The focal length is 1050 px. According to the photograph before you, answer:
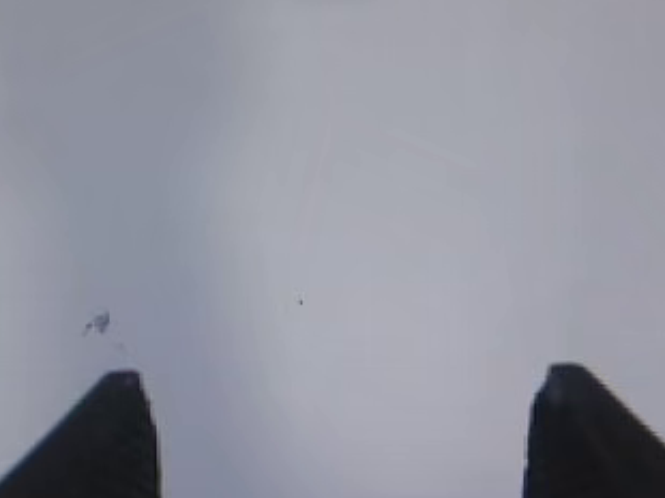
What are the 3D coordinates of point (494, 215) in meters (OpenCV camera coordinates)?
(0.046, -0.009, 0.297)

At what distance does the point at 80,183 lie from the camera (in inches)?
11.52

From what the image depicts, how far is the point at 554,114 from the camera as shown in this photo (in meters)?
0.290

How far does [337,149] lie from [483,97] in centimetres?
4.3

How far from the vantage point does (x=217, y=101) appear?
0.288m

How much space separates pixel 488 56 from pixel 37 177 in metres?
0.129

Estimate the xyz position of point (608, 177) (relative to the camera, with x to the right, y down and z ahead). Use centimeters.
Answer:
(7.7, -2.0, 29.4)

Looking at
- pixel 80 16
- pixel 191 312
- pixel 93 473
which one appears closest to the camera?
pixel 93 473

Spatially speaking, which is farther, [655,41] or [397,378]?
[397,378]

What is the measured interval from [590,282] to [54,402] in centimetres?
15.7

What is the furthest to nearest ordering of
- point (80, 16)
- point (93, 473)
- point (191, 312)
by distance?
point (191, 312) > point (80, 16) > point (93, 473)

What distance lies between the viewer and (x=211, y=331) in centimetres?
30.4

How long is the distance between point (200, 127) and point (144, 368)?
0.072m

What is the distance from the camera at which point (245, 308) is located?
0.302 metres

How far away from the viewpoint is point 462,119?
29.0 cm

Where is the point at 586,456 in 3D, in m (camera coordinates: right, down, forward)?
(0.023, 0.019, 0.097)

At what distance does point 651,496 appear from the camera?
8.9cm

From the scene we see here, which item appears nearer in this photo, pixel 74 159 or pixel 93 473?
pixel 93 473

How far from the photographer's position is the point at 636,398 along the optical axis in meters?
0.311

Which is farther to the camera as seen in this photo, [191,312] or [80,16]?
[191,312]

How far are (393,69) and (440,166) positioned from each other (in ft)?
0.099

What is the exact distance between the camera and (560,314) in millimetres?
304

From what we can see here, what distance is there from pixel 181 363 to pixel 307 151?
2.82 inches
